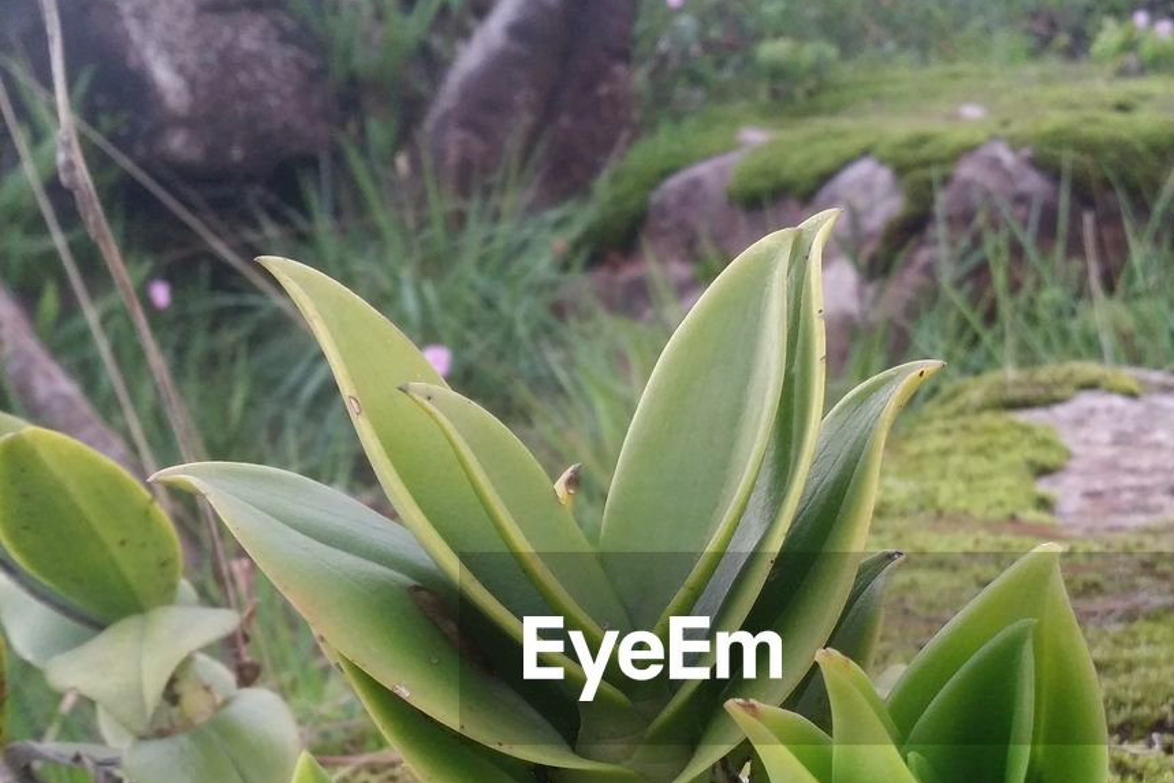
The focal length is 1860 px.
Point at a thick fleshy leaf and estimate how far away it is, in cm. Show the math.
Pixel: (772, 478)
Edges: (688, 735), (830, 211)
Size in the image = sqrt((830 - 688)^2 + (735 - 211)^2) = 543 px
Actual size: about 11.7 cm
Depth = focal length * actual size / size in the image = 1860 * 11.7 / 543 = 40.1 cm
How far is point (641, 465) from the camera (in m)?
0.432
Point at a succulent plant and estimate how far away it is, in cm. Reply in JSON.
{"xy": [660, 757], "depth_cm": 41.2}
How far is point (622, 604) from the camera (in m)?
0.430
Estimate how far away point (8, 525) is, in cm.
53.8
